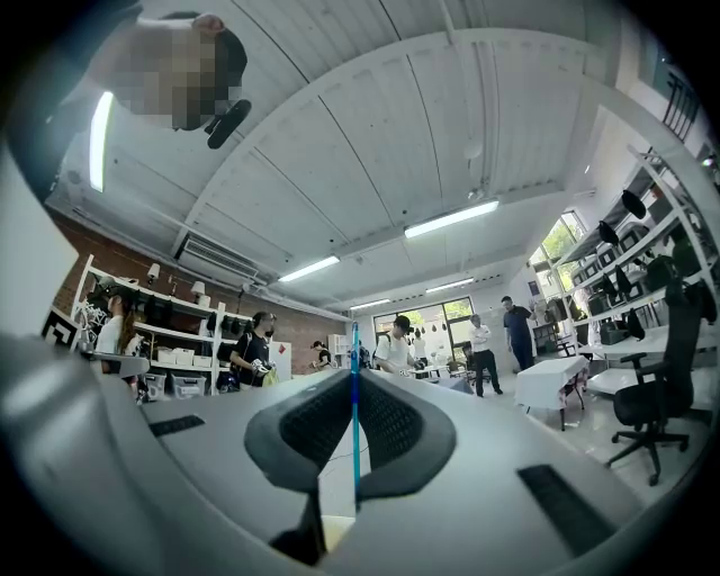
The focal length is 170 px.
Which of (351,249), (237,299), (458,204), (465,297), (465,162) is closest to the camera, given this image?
(465,162)

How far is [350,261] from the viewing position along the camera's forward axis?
3.344 meters

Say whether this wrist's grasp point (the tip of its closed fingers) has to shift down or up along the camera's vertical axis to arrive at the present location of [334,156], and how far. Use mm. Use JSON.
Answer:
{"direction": "up", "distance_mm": 1333}

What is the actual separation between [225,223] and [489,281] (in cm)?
710.5

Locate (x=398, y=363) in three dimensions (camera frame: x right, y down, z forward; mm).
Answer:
(502, 971, 1961)

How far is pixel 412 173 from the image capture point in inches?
65.62

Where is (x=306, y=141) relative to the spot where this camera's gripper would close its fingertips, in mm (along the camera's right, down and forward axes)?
(-471, -1391, 1155)

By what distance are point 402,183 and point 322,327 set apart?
4902mm

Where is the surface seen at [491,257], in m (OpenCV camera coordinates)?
(3.093, -0.662, 3.347)

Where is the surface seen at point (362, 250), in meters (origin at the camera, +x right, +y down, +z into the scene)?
(0.073, -0.559, 2.662)

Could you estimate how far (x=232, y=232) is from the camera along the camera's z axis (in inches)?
86.55

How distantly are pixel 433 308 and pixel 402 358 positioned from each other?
412.3 cm

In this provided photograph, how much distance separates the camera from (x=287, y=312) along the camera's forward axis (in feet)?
14.548

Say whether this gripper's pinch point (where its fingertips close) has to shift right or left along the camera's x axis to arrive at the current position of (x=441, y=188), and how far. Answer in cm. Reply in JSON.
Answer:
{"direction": "right", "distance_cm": 105.4}

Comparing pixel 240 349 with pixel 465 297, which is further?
pixel 465 297

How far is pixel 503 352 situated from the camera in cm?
380.7

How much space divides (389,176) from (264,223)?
5.832ft

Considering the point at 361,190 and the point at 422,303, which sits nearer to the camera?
the point at 361,190

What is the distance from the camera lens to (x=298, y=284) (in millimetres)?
4076

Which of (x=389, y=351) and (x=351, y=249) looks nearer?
(x=389, y=351)

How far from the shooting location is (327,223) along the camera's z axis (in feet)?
7.645

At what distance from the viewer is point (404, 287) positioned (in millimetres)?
4334

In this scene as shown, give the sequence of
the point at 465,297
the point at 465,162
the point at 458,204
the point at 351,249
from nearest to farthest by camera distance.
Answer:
the point at 465,162 < the point at 458,204 < the point at 351,249 < the point at 465,297

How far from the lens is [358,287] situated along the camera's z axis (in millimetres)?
4579

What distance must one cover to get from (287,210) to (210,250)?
1428mm

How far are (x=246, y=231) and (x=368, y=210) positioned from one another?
1823mm

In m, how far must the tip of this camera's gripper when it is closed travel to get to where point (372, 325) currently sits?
6.025
